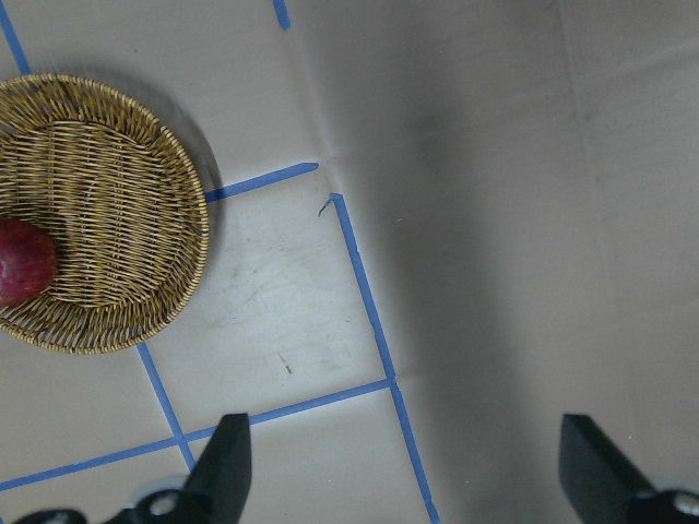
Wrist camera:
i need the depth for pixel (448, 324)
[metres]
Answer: 0.513
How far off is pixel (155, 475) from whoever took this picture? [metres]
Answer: 0.546
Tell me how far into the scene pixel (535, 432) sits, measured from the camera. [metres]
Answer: 0.540
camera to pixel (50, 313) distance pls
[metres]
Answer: 0.495
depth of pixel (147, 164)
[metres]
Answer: 0.472
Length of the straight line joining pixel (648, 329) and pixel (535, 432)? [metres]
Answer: 0.158
